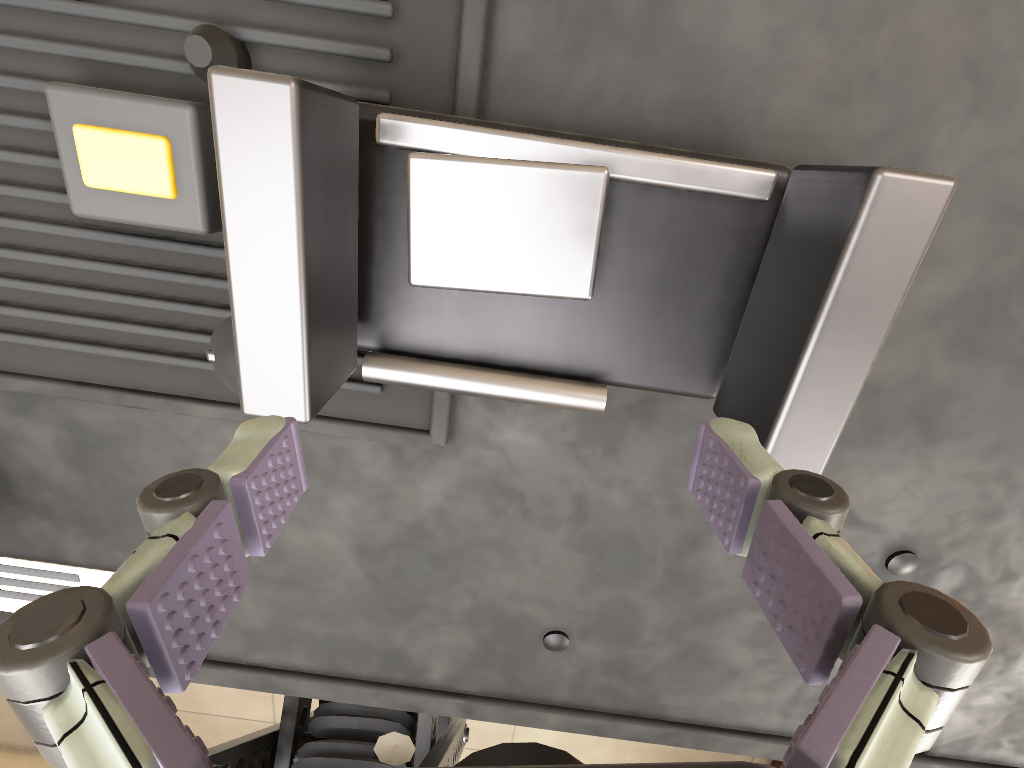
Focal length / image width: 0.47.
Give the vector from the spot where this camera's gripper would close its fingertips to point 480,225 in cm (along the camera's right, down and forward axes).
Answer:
(-1.1, -9.1, 9.1)

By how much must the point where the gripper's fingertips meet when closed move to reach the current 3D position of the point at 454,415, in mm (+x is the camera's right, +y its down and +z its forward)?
(-33, 2, 179)

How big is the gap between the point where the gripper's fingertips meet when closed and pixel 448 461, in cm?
19.9

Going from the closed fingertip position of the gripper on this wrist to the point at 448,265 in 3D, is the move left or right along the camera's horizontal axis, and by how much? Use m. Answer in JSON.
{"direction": "left", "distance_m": 0.027}

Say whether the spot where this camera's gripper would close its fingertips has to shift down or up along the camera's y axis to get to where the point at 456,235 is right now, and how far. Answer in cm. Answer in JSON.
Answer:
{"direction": "up", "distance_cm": 8.7}

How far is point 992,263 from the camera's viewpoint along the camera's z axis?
266 mm

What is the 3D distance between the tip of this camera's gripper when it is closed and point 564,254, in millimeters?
125

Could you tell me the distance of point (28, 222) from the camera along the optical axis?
269 millimetres

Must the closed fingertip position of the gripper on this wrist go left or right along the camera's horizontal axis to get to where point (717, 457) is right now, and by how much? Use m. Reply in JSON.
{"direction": "right", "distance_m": 0.054}

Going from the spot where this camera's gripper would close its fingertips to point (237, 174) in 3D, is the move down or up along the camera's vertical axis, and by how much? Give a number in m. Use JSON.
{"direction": "up", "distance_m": 0.085}

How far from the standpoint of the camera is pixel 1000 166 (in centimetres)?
24.7

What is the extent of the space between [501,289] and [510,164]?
55 millimetres

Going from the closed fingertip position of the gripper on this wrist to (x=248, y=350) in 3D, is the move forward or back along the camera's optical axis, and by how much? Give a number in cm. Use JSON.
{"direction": "forward", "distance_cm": 4.7}

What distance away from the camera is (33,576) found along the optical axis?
389 mm

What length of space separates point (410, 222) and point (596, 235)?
0.280 feet

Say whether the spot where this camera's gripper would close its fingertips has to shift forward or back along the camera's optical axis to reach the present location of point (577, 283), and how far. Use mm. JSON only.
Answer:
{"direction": "forward", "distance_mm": 99}

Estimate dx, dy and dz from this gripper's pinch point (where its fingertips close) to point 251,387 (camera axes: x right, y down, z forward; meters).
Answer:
(-0.096, -0.017, 0.053)

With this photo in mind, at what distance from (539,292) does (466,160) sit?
66 millimetres

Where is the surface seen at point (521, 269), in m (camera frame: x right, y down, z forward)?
(0.004, -0.054, 0.236)

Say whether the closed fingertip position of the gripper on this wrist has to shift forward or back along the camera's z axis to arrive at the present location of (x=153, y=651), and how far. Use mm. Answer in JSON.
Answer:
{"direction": "back", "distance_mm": 57}
